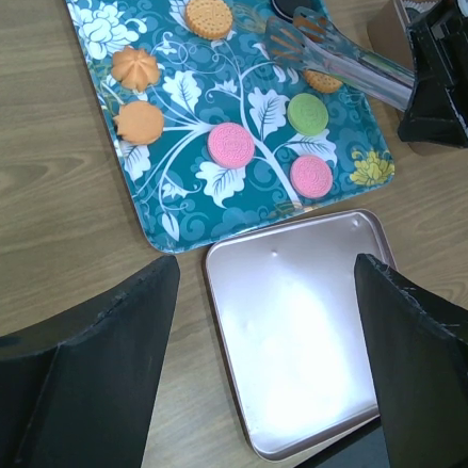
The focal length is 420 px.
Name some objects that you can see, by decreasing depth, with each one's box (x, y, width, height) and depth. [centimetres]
- tan round cookie: [303, 69, 39, 25], 43.9 cm
- green round cookie: [287, 93, 41, 43], 42.7 cm
- pink round cookie: [290, 155, 43, 43], 40.9 cm
- pink round cookie: [208, 123, 47, 47], 38.6 cm
- white rectangular tray: [206, 210, 188, 252], 37.5 cm
- orange flower-shaped toy: [112, 47, 48, 46], 36.6 cm
- tan round cookie: [114, 100, 50, 45], 35.1 cm

